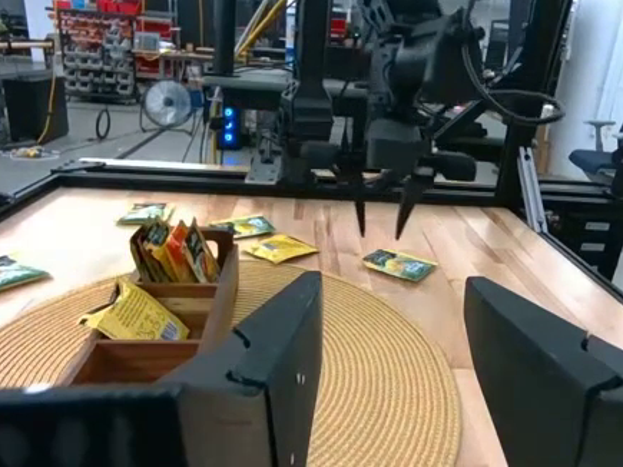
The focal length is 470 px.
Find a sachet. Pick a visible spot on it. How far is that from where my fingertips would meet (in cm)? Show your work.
Where the fingertips would meet: pixel (401, 294), depth ≈ 11.0 cm
Sachet: pixel (400, 265), depth ≈ 53.4 cm
Ahead = object depth - fingertip depth = 53.4 - 11.0 = 42.4 cm
Right of the fingertips ≈ 3.8 cm
Down from the fingertips ≈ 4.1 cm
Distance = sqrt(ahead^2 + right^2 + down^2) = sqrt(42.4^2 + 3.8^2 + 4.1^2) = 42.8 cm
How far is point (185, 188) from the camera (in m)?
0.71
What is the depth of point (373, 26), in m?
0.45
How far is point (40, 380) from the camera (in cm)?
31.8
